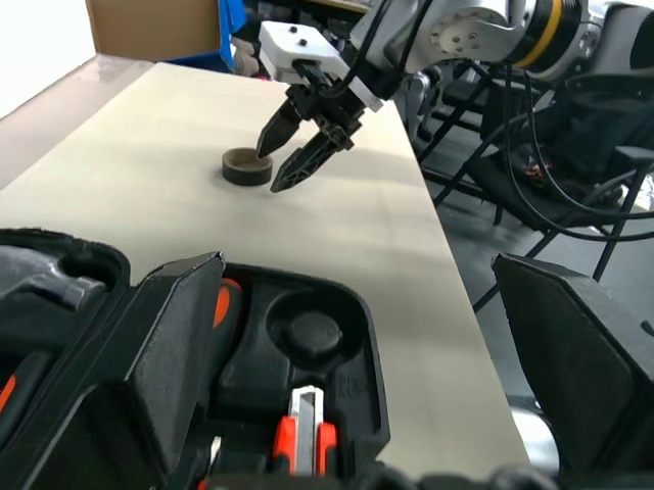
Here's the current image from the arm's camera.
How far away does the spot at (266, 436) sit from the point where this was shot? 19.2 centimeters.
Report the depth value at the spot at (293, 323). 24.0 centimeters.
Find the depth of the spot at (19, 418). 16.6 centimeters.
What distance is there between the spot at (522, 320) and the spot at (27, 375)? 20.2 centimeters.
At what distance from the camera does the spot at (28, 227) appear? 26.8 centimeters.
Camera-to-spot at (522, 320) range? 8.8 centimeters.
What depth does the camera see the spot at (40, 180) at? 32.1 centimeters.
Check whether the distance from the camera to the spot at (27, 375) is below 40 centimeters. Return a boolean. True
